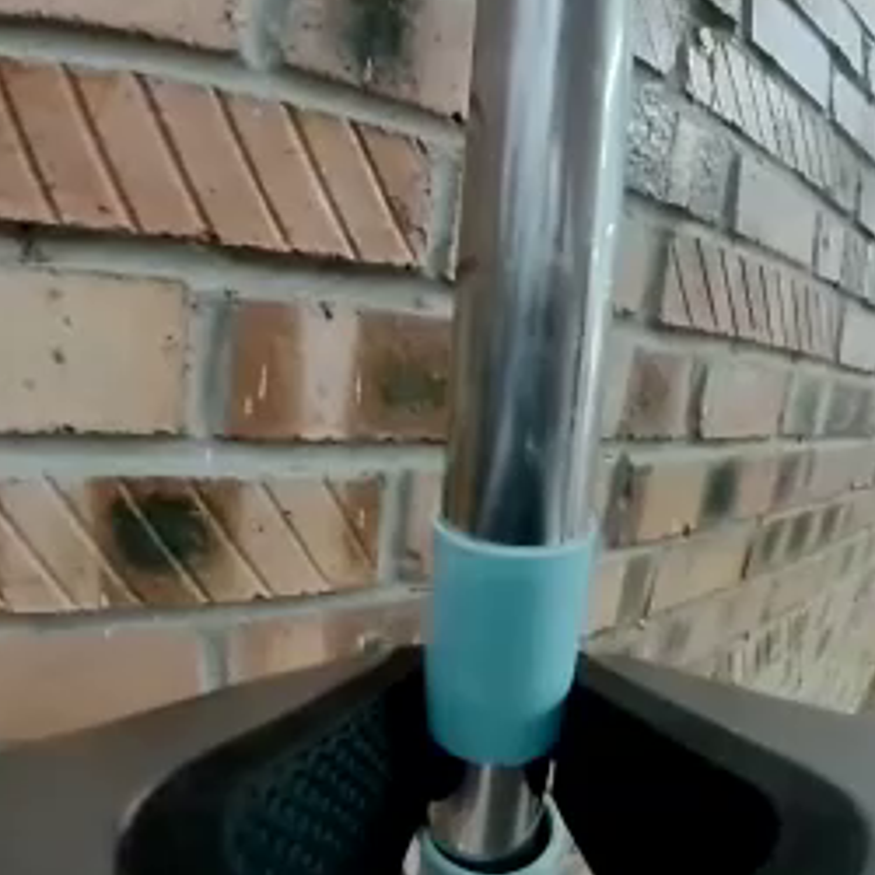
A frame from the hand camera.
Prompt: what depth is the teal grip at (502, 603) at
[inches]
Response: Maybe 2.9 in.

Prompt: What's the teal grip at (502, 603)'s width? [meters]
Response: Roughly 0.023 m.

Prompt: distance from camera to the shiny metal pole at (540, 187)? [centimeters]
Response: I'd estimate 6.4 cm.

